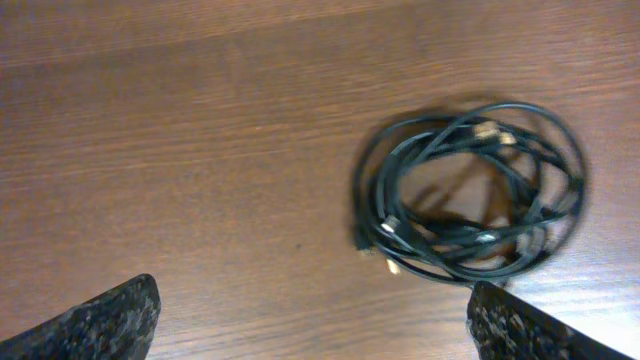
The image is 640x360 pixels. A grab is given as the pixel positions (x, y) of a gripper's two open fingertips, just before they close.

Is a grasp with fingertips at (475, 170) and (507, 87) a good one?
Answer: Yes

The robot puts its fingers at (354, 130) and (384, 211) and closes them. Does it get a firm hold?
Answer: No

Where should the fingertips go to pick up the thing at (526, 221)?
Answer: [[445, 102], [480, 182]]

